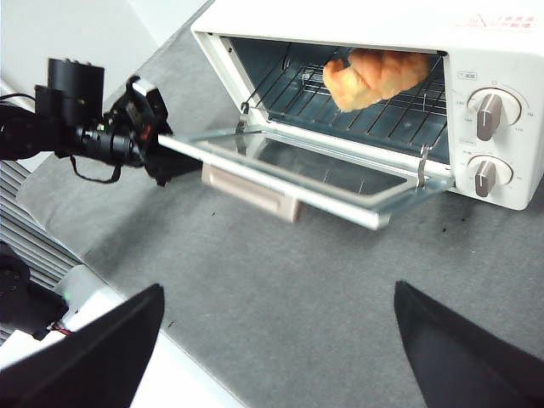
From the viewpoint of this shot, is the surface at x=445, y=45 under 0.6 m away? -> Yes.
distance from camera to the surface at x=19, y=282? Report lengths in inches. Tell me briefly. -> In camera coordinates, the surface at x=19, y=282 has a depth of 18.1 in.
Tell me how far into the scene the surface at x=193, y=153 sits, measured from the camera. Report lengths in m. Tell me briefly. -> From the viewpoint of this photo, the surface at x=193, y=153 is 0.416 m away.
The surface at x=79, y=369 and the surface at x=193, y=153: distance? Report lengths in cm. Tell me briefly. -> Measured point to point, the surface at x=79, y=369 and the surface at x=193, y=153 are 35.2 cm apart.
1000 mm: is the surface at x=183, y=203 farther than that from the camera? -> No.
